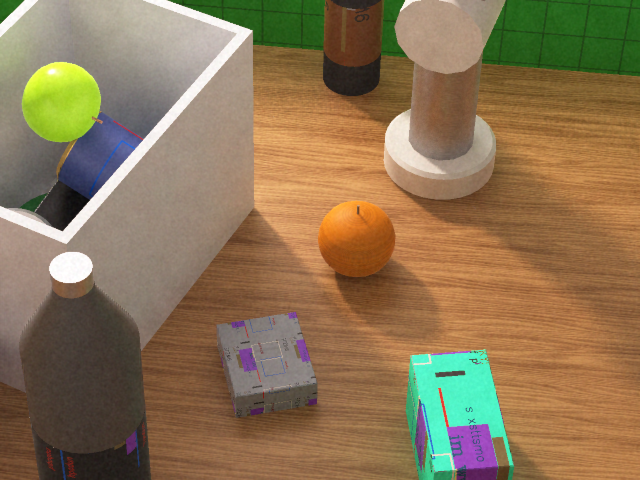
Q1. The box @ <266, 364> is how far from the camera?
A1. 1.55 m

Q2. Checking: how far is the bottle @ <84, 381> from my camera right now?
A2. 1.27 m

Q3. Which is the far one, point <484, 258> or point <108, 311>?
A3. point <484, 258>

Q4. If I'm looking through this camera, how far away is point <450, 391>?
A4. 1.48 m

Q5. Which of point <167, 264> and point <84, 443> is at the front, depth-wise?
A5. point <84, 443>

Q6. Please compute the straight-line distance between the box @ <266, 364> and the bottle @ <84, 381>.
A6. 0.31 m

